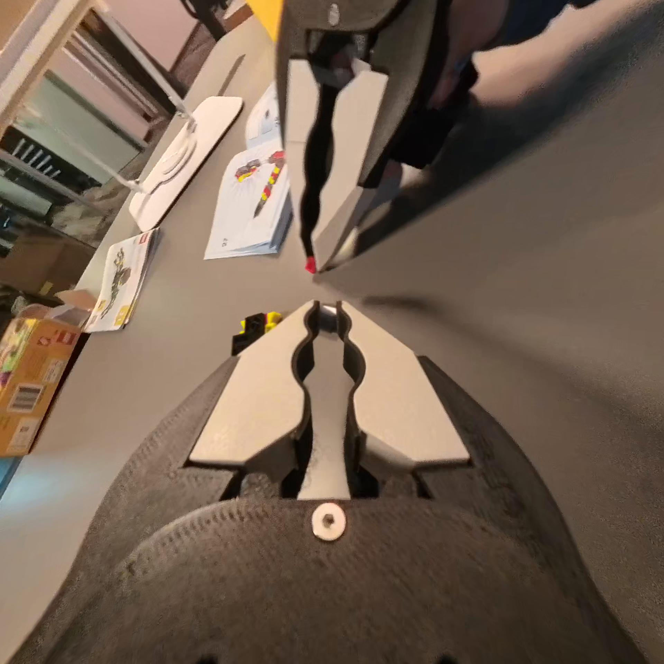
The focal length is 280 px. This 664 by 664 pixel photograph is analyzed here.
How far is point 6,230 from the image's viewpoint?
3321 millimetres

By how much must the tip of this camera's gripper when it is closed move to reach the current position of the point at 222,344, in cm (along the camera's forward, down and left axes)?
(6.9, 2.5, 8.7)

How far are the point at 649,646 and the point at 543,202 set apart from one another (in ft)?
0.527

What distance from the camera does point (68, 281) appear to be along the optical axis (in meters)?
2.140

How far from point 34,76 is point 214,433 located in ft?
1.504

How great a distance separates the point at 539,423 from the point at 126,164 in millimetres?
4811

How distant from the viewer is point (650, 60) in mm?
131

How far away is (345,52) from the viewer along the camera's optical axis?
0.448 ft

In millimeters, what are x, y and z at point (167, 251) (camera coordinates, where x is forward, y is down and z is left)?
(334, -96, 197)

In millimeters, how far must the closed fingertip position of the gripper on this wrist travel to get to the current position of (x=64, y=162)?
5282

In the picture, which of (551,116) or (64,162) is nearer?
(551,116)

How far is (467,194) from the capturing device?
15.7 cm

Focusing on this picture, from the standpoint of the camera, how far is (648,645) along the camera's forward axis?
0.078 m

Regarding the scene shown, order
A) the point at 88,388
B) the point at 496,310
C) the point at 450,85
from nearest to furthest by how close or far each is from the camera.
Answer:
1. the point at 496,310
2. the point at 450,85
3. the point at 88,388

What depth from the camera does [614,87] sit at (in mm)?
135

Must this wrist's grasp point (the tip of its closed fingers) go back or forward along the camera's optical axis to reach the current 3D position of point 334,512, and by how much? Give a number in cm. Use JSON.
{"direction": "back", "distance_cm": 10.0}

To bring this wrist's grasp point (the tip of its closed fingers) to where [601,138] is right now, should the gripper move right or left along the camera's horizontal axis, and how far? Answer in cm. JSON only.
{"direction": "right", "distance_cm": 12.6}

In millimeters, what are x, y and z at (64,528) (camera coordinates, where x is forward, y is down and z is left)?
(243, 171, 234)

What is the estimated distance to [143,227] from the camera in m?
0.396

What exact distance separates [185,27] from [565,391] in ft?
19.578

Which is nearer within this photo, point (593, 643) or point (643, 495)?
point (593, 643)

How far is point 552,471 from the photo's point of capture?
0.100 m

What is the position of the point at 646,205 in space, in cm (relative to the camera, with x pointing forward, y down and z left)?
(11.3, -5.1, -12.7)

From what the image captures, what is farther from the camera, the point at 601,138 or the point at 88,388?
the point at 88,388

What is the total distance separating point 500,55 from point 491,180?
101 millimetres

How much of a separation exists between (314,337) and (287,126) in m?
0.120

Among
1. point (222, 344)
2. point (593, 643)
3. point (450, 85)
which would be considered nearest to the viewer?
point (593, 643)
